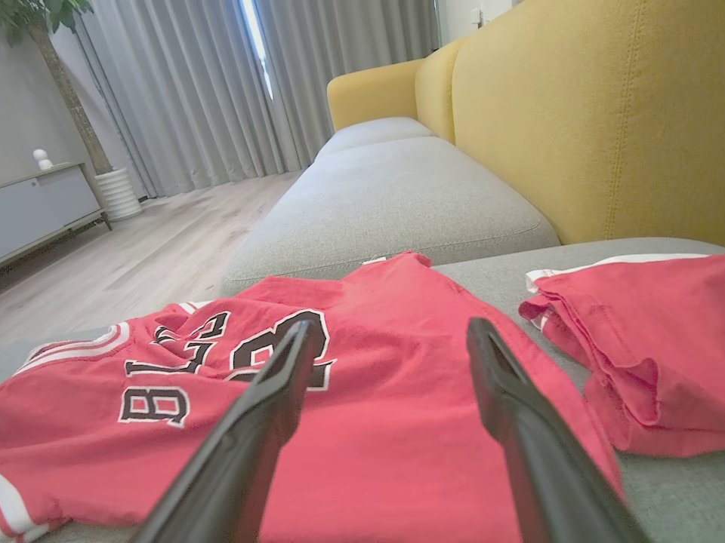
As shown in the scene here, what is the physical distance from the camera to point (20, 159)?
258.9 cm

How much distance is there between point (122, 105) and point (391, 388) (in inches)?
164.49

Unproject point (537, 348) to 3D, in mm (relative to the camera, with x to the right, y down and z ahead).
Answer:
(113, 50, 230)

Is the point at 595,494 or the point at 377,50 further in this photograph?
the point at 377,50

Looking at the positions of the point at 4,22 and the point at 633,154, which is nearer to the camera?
the point at 633,154

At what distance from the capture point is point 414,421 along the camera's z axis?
0.644 feet

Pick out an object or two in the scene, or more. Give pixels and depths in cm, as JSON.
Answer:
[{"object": "yellow backrest", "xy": [619, 113], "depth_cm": 44.7}, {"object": "garment", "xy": [371, 421], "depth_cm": 20.2}]

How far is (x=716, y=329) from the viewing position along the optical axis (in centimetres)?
17.9

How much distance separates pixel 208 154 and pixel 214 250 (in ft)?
6.984

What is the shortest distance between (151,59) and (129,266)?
92.21 inches

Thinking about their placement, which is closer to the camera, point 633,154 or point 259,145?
point 633,154

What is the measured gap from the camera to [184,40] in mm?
3273

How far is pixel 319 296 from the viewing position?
342 mm

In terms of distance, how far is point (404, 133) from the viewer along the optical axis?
5.506 feet

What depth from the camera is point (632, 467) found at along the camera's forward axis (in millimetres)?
155

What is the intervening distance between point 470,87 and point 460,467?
1195 mm

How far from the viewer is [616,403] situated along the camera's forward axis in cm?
17.3

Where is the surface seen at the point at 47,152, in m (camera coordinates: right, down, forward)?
(-2.262, -0.852, 2.805)
